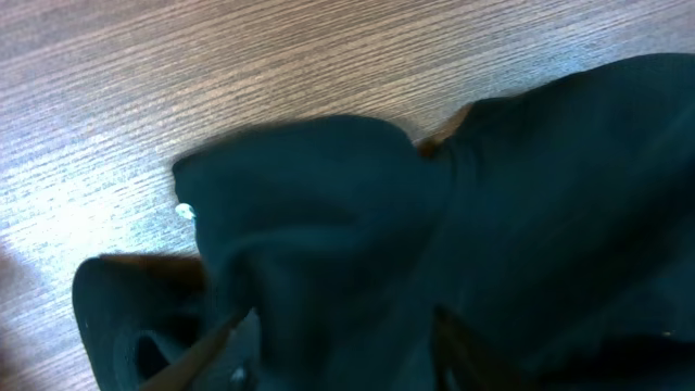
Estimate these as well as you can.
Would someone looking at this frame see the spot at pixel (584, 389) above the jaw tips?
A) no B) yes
A
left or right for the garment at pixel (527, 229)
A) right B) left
A
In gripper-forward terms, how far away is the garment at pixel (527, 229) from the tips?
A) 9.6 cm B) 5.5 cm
A
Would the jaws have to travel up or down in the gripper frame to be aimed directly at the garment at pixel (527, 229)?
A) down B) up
A
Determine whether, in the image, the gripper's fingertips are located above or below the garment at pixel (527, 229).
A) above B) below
B
